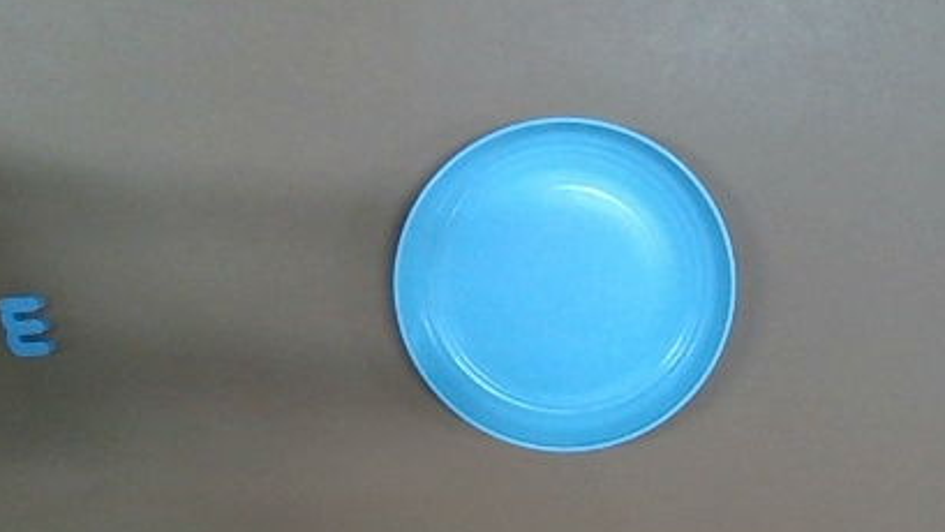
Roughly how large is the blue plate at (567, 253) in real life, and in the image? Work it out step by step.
Real size ≈ 19.5 cm
Edge pixels: (396, 284), (733, 284)
Apparent size = 733 - 396 = 337 px
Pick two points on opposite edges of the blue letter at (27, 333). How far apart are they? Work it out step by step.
Real size ≈ 3.6 cm
Edge pixels: (19, 296), (32, 355)
Apparent size = √((32 - 19)² + (355 - 296)²) = 60 px
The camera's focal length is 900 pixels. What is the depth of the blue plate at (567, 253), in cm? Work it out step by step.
Distance from the camera = focal length × real size / apparent size = 900 × 19.5 / 337 = 52.1 cm
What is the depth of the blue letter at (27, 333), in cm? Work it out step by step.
Distance from the camera = focal length × real size / apparent size = 900 × 3.6 / 60 = 54.0 cm
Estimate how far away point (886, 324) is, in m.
0.550
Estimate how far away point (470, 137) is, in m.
0.514
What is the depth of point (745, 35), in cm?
50.0
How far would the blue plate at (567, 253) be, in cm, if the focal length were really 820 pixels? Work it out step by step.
Distance from the camera = focal length × real size / apparent size = 820 × 19.5 / 337 = 47.4 cm
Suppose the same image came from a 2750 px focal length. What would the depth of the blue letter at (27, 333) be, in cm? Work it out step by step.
Distance from the camera = focal length × real size / apparent size = 2750 × 3.6 / 60 = 165.0 cm
